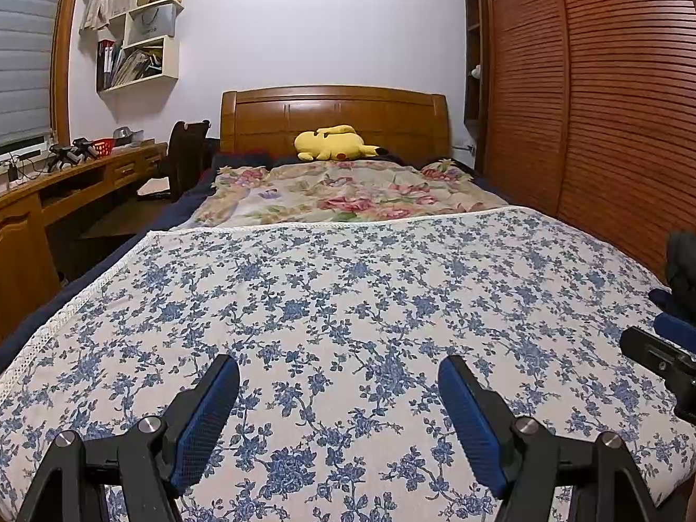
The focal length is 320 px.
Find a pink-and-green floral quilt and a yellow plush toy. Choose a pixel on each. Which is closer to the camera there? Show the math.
Pink-and-green floral quilt: at (346, 191), depth ≈ 128.1 cm
Yellow plush toy: at (333, 144), depth ≈ 164.9 cm
Comparison: 128.1 < 164.9
Closer: pink-and-green floral quilt
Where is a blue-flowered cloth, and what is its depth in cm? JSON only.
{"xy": [346, 304], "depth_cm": 53.8}
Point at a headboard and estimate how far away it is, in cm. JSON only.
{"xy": [336, 110], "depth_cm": 175.9}
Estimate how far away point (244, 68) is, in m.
1.66
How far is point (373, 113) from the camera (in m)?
1.78
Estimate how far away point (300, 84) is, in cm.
174.7
